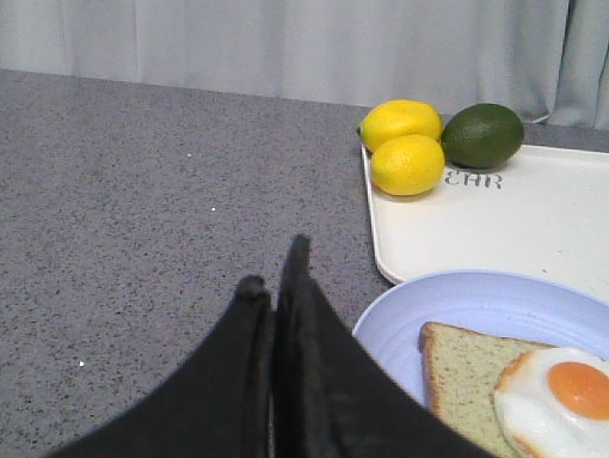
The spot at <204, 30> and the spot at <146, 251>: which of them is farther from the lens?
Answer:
The spot at <204, 30>.
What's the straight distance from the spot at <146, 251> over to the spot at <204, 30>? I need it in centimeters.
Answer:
Best guess: 35.8 cm.
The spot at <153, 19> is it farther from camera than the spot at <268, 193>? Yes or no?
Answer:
yes
